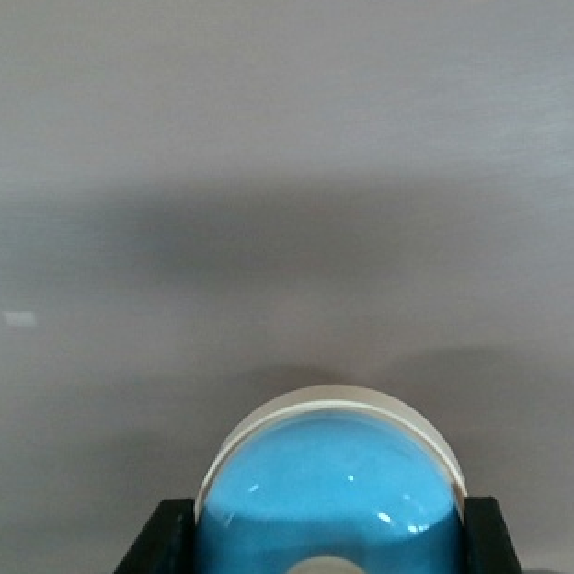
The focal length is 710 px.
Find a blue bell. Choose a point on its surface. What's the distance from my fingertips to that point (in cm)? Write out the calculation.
Where the fingertips would meet: pixel (327, 528), depth ≈ 16.4 cm
Blue bell: pixel (330, 569), depth ≈ 12.9 cm
Ahead = object depth - fingertip depth = 12.9 - 16.4 = -3.5 cm
Right of the fingertips ≈ 0.3 cm
Down from the fingertips ≈ -0.5 cm
Total distance = √(ahead² + right² + down²) = √((-3.5)² + 0.3² + (-0.5)²) = 3.5 cm
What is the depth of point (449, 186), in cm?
19.7
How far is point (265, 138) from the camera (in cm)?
19.8
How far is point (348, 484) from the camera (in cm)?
13.6
